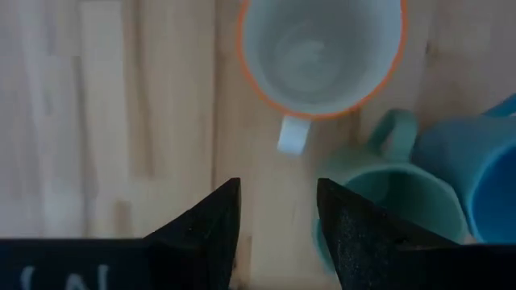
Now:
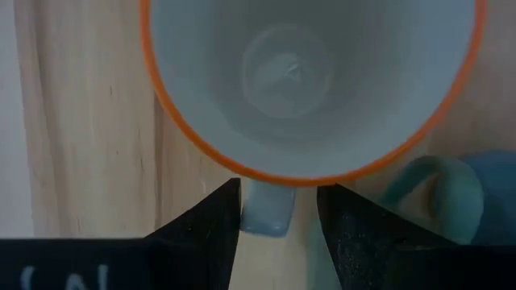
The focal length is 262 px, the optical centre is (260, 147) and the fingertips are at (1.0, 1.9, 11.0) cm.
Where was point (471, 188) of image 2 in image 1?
[408, 129]
